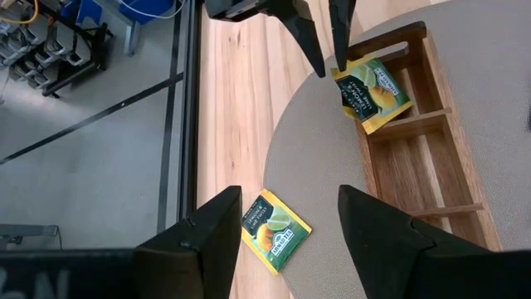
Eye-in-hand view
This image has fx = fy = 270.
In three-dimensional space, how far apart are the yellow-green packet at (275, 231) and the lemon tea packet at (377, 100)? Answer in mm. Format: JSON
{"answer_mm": 173}
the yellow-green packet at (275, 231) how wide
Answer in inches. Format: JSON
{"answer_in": 2.9}
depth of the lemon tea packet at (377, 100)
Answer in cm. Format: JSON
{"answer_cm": 24.1}
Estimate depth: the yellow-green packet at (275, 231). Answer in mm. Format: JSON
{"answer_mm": 302}
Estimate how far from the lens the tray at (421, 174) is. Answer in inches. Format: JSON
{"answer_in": 9.7}
